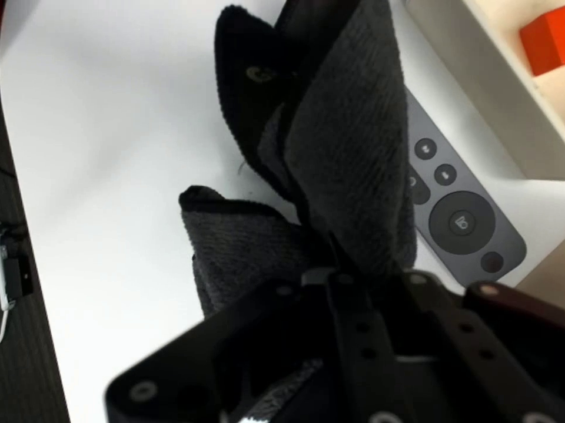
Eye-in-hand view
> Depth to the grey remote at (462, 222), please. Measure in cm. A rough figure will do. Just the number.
26
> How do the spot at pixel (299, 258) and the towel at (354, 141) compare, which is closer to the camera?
towel at (354, 141)
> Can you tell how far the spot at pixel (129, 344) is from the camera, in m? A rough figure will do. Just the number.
0.30
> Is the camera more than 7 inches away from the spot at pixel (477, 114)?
Yes.
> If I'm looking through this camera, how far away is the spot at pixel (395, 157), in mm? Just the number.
128
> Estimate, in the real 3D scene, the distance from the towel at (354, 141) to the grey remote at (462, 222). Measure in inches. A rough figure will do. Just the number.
7
